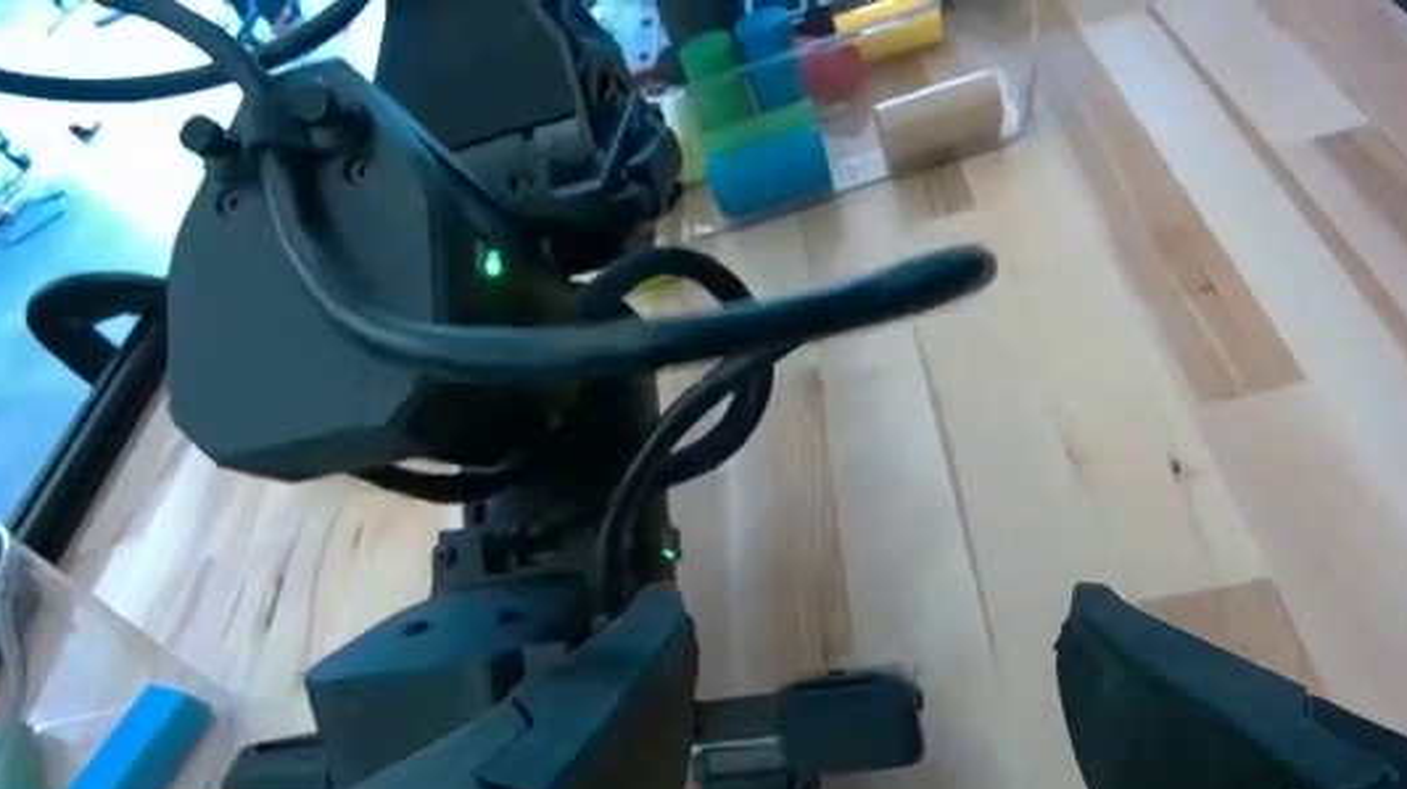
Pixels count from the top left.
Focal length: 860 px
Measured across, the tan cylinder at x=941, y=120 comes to 37 mm.
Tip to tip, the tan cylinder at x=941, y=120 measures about 62 mm.
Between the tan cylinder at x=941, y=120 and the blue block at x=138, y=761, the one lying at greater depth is the tan cylinder.
